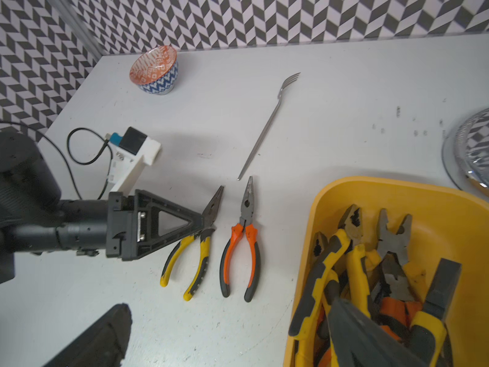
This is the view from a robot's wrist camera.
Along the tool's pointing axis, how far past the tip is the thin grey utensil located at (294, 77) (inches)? 15.5
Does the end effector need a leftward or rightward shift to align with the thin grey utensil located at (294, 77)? right
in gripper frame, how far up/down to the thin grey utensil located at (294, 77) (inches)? 3.9 up
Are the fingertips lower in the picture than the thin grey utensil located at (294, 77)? yes
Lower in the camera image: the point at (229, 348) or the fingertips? the point at (229, 348)
